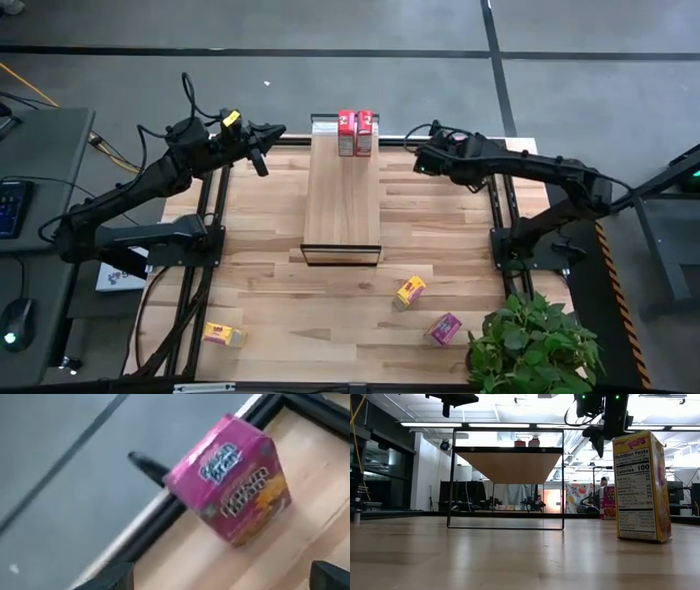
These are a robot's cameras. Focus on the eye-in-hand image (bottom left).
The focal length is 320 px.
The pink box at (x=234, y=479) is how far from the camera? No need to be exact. It's about 22cm away.
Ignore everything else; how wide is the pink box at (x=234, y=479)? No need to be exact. Looks like 7cm.
